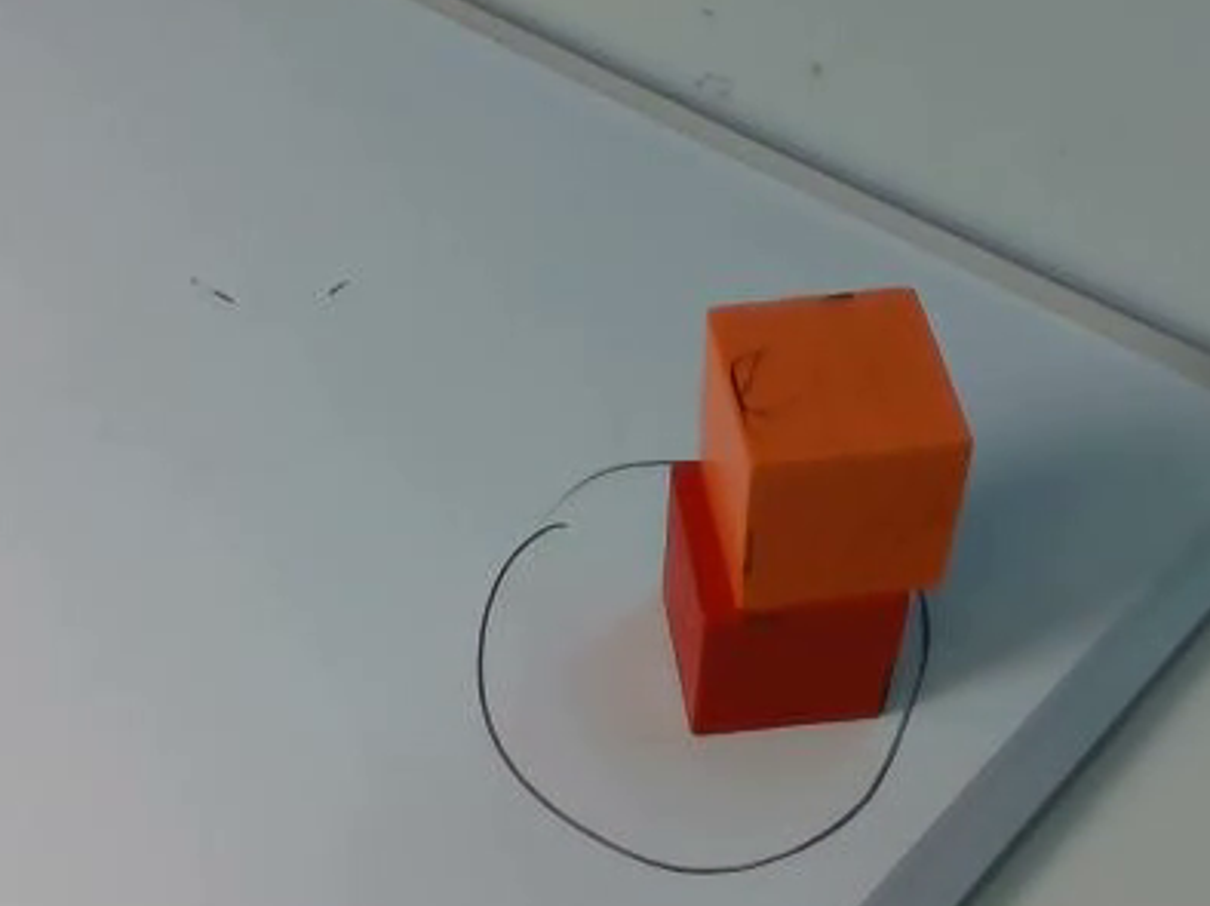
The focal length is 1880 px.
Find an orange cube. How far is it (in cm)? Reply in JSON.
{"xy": [833, 422], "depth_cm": 41.6}
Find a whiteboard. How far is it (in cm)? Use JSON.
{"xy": [124, 299], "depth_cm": 59.4}
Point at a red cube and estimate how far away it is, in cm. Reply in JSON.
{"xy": [800, 664], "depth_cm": 46.6}
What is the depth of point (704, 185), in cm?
63.2
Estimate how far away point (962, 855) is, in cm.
46.0
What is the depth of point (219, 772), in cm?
47.5
